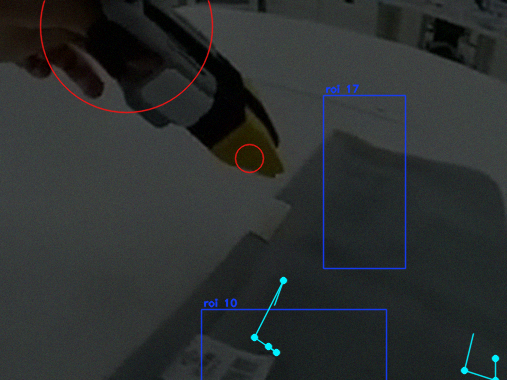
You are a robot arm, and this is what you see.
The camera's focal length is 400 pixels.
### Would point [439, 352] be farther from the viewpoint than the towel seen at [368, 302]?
Nope.

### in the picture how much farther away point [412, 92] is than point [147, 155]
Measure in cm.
26.5

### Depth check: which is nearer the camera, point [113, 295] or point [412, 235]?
point [113, 295]

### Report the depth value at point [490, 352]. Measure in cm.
19.1

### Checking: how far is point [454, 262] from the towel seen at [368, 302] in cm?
7.9

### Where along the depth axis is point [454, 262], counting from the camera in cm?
24.9

